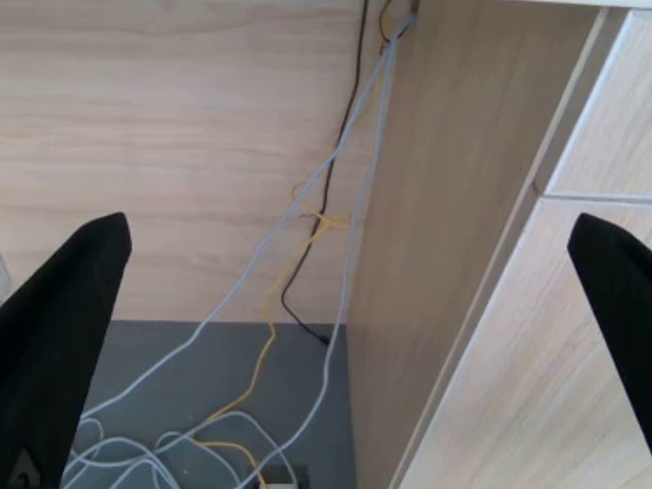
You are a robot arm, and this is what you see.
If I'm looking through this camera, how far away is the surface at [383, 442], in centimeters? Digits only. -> 86
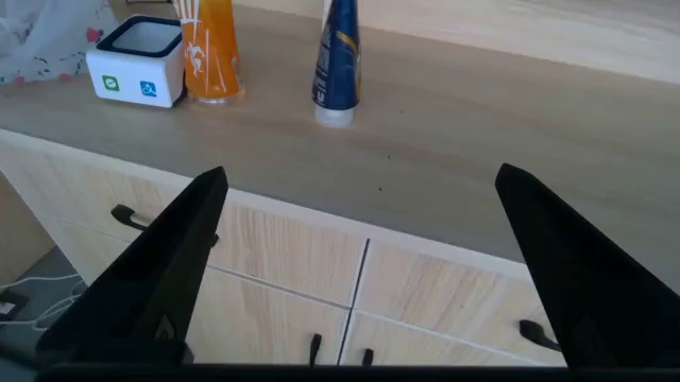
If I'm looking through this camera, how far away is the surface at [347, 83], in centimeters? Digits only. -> 36
